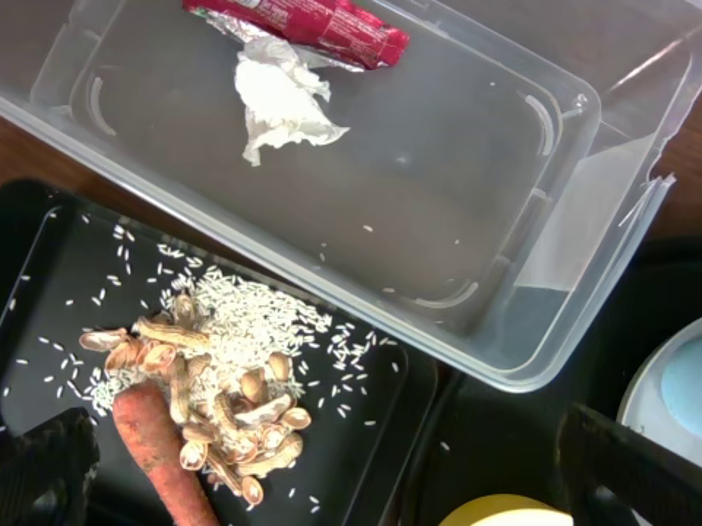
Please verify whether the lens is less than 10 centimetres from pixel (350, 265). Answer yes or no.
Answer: no
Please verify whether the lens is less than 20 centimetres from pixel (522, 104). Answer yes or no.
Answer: no
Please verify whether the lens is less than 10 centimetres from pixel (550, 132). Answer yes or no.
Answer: no
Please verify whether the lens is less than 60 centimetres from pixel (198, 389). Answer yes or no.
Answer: yes
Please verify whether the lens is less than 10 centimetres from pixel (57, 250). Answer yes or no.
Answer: no
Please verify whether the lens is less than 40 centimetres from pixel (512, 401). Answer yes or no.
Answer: yes
